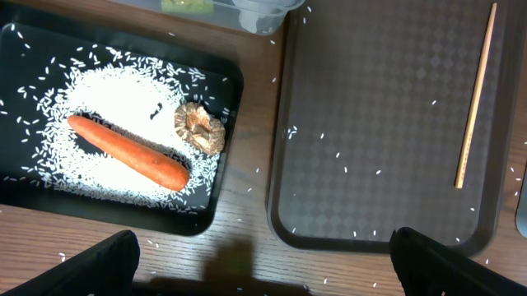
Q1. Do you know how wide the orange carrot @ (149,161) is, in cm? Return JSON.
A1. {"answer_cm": 2.5}

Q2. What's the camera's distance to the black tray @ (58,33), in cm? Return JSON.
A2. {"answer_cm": 28.1}

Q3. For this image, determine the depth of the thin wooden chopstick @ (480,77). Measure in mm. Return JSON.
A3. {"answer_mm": 340}

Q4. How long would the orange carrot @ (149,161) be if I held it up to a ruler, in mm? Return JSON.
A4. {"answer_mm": 141}

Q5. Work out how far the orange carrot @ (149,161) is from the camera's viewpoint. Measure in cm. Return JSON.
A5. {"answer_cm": 27.5}

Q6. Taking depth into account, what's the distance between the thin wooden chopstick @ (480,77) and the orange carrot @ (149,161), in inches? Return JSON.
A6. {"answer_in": 16.3}

